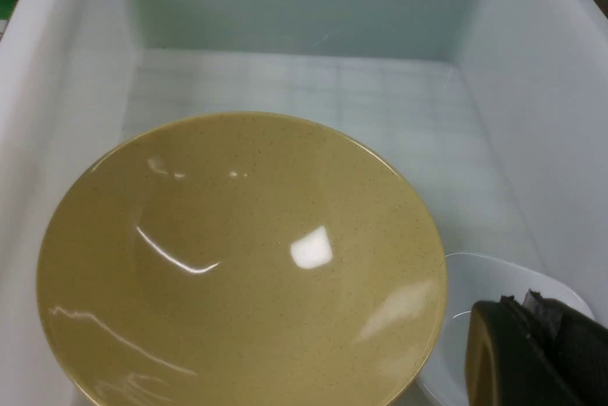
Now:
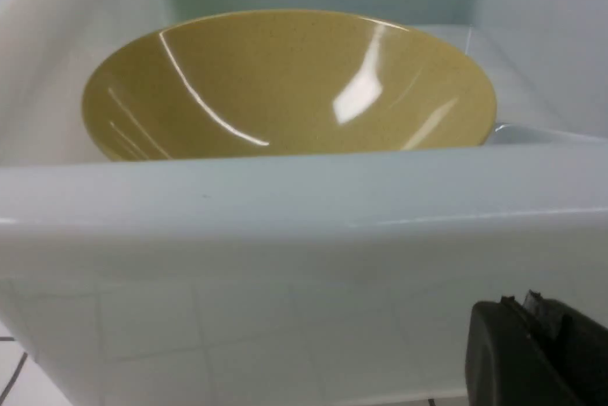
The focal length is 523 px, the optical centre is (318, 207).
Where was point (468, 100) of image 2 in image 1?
[421, 273]
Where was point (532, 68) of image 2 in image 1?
[500, 148]
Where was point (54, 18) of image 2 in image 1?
[8, 211]
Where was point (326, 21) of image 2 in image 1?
[296, 129]
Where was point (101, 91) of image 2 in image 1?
[59, 260]
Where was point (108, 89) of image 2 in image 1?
[67, 250]
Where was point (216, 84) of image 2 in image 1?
[180, 196]
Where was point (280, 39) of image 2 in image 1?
[247, 144]
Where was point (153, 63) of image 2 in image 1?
[113, 191]
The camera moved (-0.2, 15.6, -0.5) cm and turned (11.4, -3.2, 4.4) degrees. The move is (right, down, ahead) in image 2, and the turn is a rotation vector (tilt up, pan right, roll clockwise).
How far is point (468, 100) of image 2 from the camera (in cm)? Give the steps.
Match in image 1: (421, 273)
Lens distortion: small
Without the rotation = (421, 273) rotated by (-11.4, 3.2, -4.4) degrees = (466, 375)
Disparity in y = 375 - 100 = 275 px
Pixels from centre = 375 - 207 = 168 px
Depth = (focal length * move down - pixels from centre * move ahead) / disparity = (523 * 15.6 - 168 * (-0.5)) / 275 = (8158.8 - (-84)) / 275 = 8242.8 / 275 = 30.0 cm
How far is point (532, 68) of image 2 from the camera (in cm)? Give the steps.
Match in image 1: (500, 148)
Lens distortion: small
Without the rotation = (500, 148) rotated by (-11.4, 3.2, -4.4) degrees = (531, 237)
Disparity in y = 237 - 68 = 169 px
Pixels from centre = 237 - 207 = 30 px
Depth = (focal length * move down - pixels from centre * move ahead) / disparity = (523 * 15.6 - 30 * (-0.5)) / 169 = (8158.8 - (-15)) / 169 = 8173.8 / 169 = 48.4 cm
